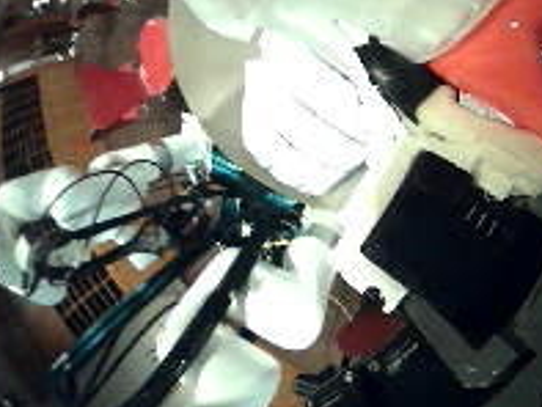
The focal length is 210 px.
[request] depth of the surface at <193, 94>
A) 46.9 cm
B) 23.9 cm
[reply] A
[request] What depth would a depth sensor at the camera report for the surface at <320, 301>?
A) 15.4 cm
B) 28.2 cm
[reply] B
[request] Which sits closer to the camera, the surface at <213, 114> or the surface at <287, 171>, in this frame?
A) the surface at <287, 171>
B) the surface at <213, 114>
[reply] A
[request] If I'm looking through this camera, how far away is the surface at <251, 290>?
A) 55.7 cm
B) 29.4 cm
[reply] B
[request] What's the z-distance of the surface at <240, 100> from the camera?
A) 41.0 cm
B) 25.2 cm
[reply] A
